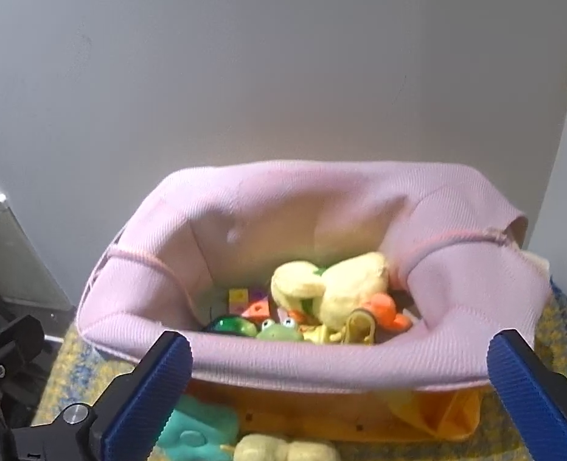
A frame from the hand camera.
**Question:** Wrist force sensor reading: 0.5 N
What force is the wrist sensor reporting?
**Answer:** The wrist force sensor is reporting 0.5 N.

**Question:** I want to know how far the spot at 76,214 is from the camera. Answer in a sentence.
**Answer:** Along the camera's viewing axis, the spot at 76,214 is 58cm out.

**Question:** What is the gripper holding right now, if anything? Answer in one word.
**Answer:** Nothing

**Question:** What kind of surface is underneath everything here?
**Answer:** A yellow and blue patterned fabric

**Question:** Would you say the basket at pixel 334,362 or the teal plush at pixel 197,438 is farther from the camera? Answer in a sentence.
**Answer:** Measured from the camera, the farther of the basket at pixel 334,362 and the teal plush at pixel 197,438 is the teal plush.

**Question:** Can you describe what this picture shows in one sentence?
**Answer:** A pink fabric basket holding a yellow plush and other colorful toys sits against a grey wall, with more toys in front of it and blue-padded gripper fingers at the edges of the view.

